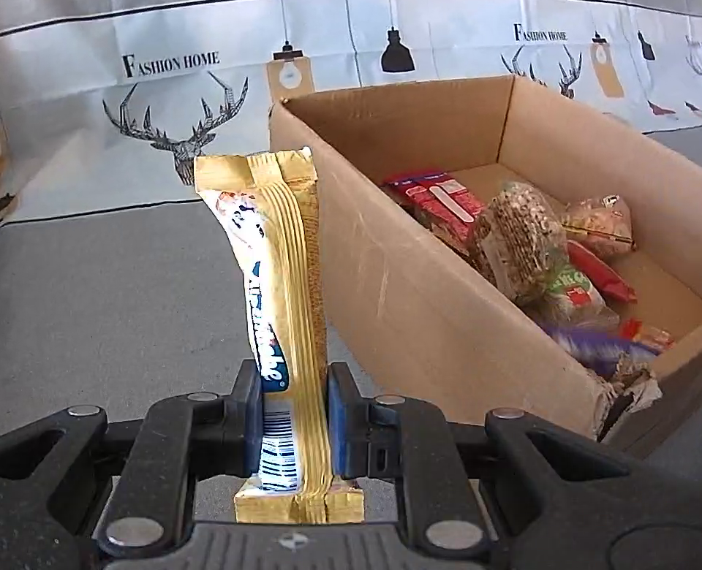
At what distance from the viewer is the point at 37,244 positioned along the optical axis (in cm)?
43.6

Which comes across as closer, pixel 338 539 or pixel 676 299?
pixel 338 539

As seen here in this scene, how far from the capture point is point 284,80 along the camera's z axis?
0.680 m

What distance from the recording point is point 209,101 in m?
0.646

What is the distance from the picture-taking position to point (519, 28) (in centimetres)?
81.2

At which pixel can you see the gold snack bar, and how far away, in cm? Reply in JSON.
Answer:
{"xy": [275, 259], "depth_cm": 13.6}

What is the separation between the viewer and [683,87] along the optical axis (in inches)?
38.78

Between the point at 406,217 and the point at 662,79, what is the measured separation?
1.011 m

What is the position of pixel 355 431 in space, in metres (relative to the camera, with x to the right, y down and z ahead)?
(0.001, 0.029, 0.107)

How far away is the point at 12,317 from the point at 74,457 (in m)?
0.365

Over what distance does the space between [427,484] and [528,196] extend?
0.322m

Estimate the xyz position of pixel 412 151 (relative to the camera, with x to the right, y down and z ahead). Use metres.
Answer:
(0.060, -0.129, 0.516)

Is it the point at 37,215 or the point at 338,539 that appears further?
the point at 37,215

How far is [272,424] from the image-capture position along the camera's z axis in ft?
0.442

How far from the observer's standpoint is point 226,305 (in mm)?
409

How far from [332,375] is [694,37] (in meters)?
1.411

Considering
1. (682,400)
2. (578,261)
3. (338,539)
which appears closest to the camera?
(338,539)

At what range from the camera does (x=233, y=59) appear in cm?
64.4
